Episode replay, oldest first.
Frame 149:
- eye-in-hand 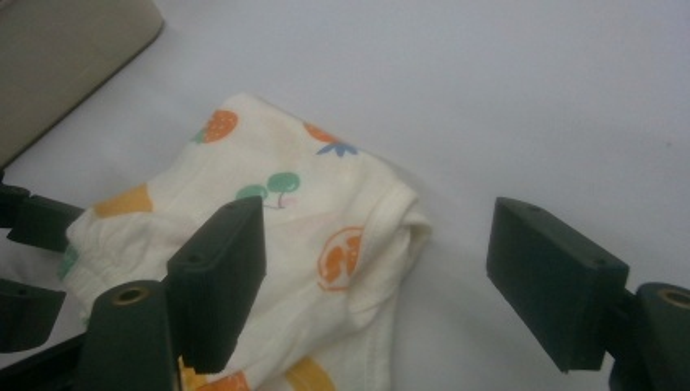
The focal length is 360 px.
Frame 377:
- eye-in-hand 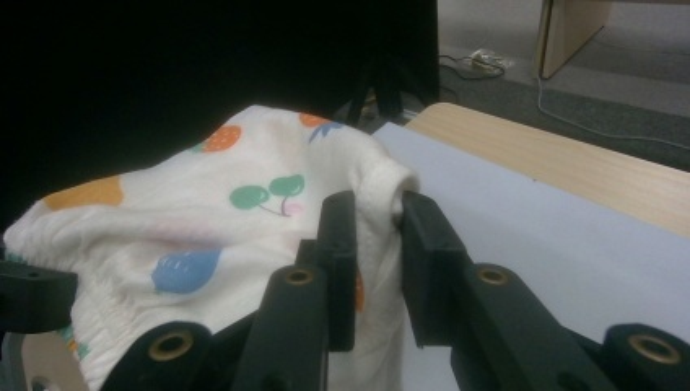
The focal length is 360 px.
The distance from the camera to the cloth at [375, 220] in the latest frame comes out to 91 millimeters.
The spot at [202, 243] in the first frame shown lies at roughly 74 millimeters from the camera.
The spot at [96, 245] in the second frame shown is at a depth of 111 millimeters.
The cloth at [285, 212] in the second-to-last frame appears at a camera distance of 166 millimeters.
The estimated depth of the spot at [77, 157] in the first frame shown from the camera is 241 millimeters.
